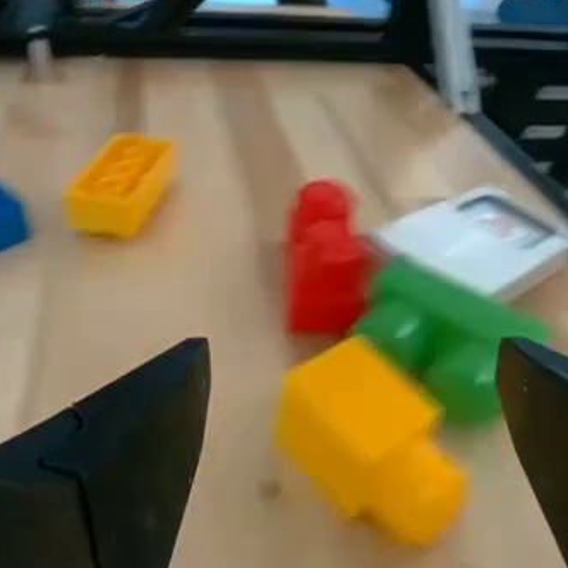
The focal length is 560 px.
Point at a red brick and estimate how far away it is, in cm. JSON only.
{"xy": [325, 259], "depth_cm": 21.0}
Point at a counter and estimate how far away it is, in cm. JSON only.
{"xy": [225, 160], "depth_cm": 33.2}
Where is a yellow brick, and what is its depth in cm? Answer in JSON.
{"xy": [369, 443], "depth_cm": 15.3}
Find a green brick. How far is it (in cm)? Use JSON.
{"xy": [447, 340], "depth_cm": 19.9}
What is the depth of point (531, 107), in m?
0.556
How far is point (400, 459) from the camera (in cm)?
15.4
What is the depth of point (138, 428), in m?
0.071
